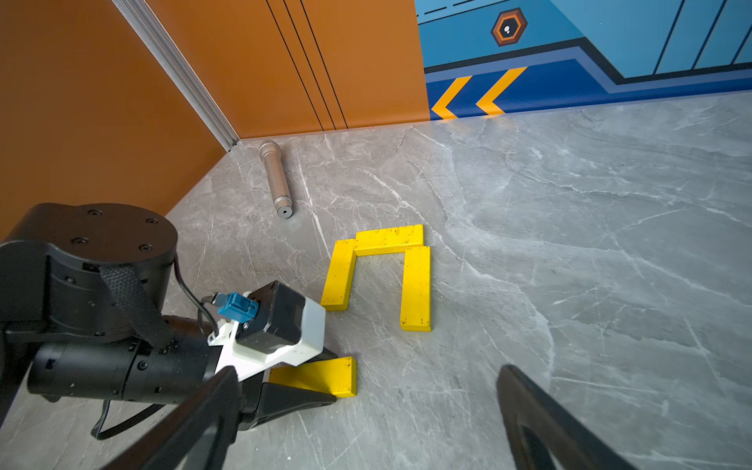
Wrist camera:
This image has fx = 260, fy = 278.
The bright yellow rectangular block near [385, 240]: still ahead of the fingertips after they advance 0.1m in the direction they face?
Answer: yes
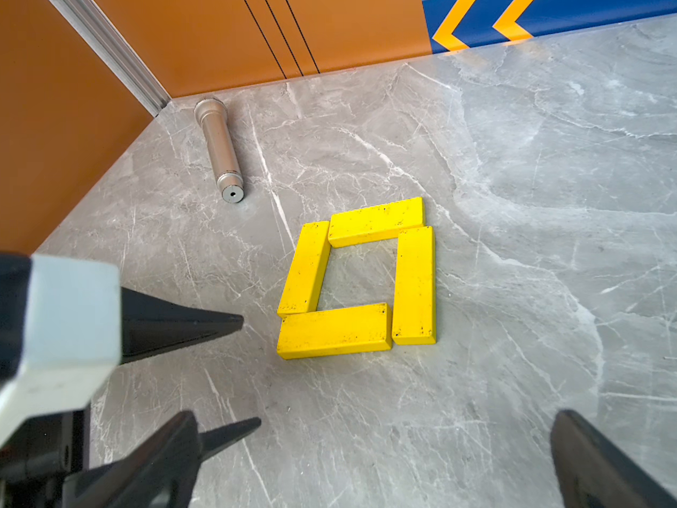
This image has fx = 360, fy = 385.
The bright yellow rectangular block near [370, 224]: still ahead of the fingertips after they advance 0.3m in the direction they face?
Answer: no
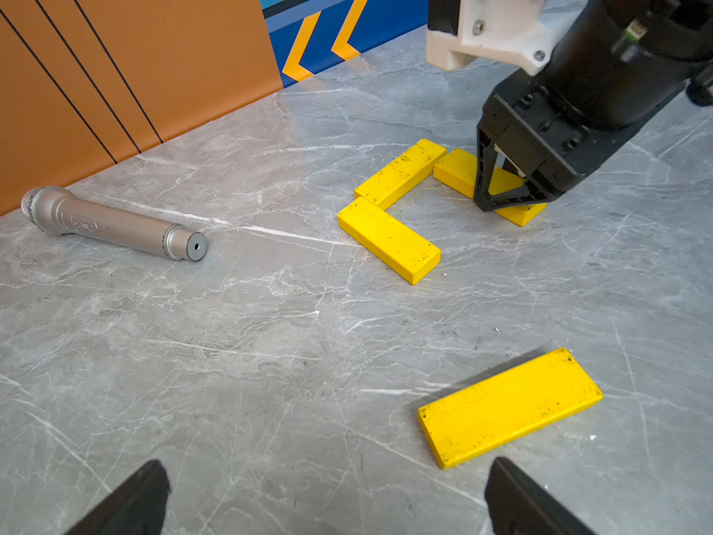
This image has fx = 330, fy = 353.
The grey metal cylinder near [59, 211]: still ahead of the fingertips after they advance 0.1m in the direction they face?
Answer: yes
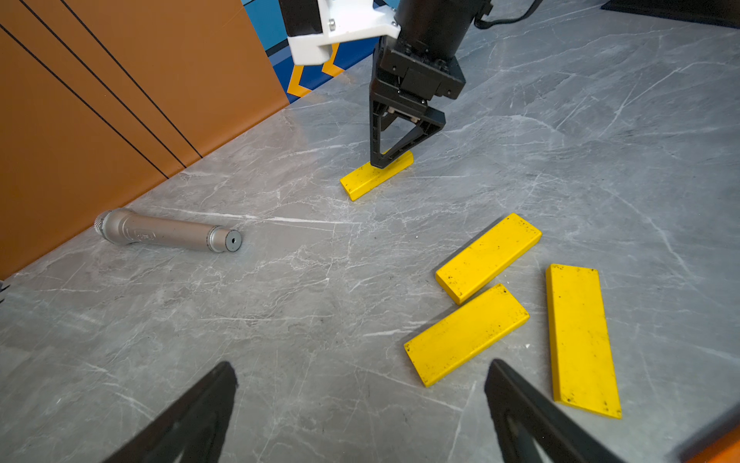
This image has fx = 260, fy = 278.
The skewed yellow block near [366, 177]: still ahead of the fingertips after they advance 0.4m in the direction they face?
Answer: no
